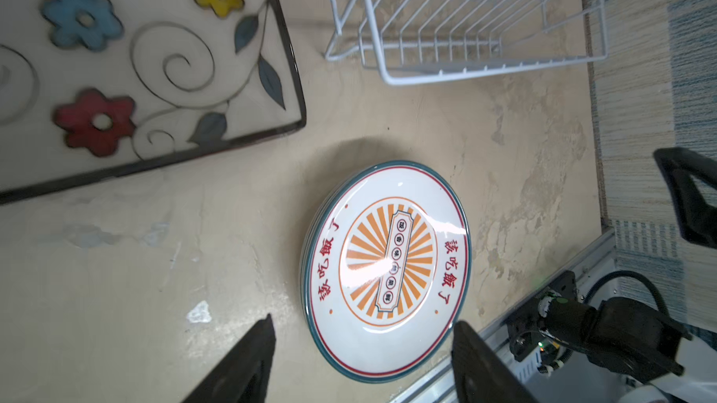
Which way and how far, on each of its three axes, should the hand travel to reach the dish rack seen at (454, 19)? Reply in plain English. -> Roughly 4.6 inches to the right, 4.5 inches up and 13.2 inches forward.
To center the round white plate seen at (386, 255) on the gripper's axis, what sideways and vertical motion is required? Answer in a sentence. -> To center the round white plate seen at (386, 255) on the tool axis, the gripper moves 0.9 inches to the right and 3.8 inches down.
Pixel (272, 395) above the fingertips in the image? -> No.
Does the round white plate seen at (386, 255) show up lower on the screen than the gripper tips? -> No.
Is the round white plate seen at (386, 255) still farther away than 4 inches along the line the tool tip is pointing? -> Yes.
